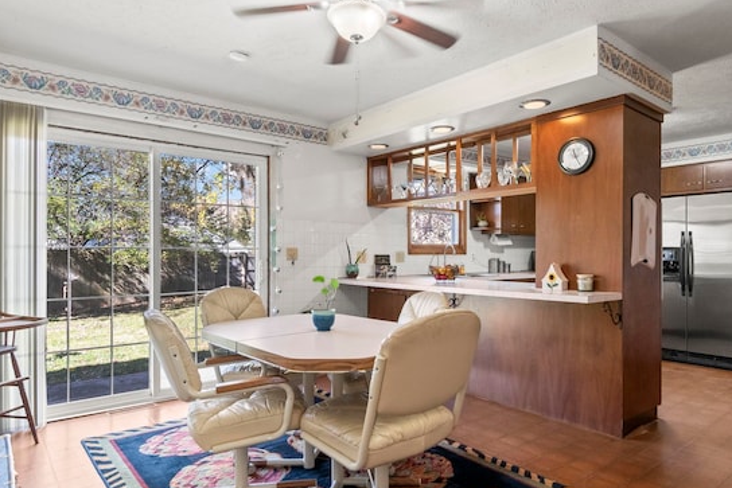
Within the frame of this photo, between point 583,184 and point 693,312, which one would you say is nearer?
point 583,184

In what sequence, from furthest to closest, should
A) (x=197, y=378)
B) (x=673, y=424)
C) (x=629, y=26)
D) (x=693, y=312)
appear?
(x=693, y=312), (x=673, y=424), (x=629, y=26), (x=197, y=378)

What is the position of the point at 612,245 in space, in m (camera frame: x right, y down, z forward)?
(1.60, 0.01, 3.03)

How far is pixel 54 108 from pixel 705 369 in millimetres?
6191

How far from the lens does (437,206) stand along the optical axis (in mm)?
5882

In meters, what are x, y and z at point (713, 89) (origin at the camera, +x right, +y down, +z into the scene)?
(2.72, -1.21, 3.64)

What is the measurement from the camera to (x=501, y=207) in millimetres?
6136

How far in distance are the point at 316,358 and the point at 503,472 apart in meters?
1.30

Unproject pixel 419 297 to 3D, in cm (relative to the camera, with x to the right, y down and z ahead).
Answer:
(32, 32, 280)

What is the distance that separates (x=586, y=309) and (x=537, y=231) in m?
0.68

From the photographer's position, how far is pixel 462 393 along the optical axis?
2.06 meters

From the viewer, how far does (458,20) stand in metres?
2.62

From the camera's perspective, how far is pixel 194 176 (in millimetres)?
4102

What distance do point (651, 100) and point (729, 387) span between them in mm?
2701

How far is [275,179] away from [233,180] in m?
0.37

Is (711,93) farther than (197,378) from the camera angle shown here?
Yes

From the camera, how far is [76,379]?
362cm

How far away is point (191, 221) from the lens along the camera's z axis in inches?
160

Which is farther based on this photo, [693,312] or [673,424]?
[693,312]

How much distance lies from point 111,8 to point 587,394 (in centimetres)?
364

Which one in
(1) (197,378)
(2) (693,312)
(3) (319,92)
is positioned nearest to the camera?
(1) (197,378)

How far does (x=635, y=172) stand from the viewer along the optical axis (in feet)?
10.2

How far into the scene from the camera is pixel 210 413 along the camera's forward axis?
2073mm
